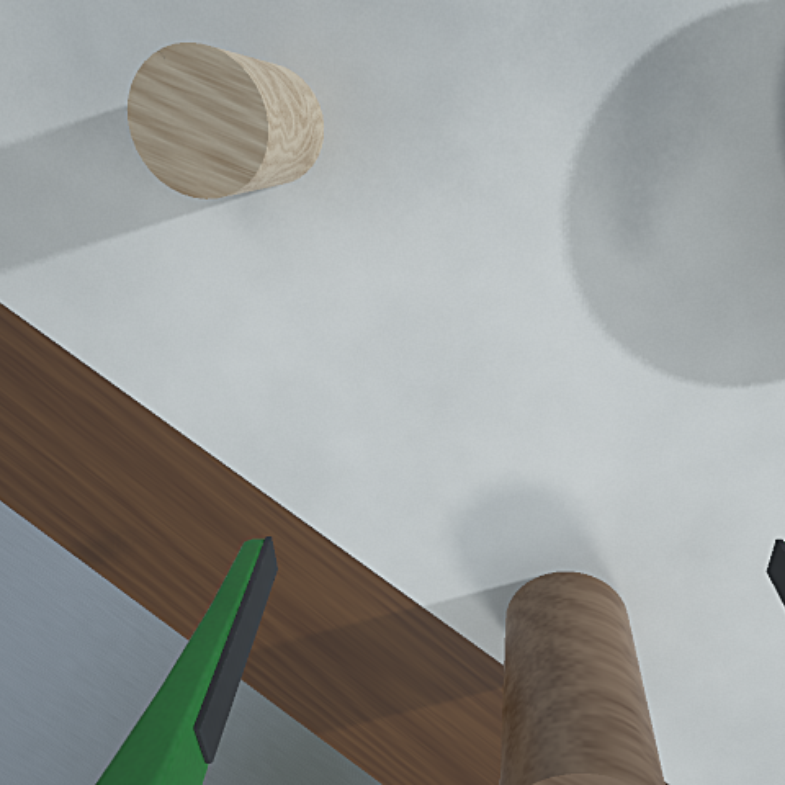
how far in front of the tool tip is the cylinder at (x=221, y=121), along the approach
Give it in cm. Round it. roughly 7 centimetres
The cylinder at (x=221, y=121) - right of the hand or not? no
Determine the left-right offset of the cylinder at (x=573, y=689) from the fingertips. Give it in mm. right 21 millimetres
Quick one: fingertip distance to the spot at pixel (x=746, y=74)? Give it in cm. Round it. roughly 15 centimetres
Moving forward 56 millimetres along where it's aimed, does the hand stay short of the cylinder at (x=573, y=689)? no
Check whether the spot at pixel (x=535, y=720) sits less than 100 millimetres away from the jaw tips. yes
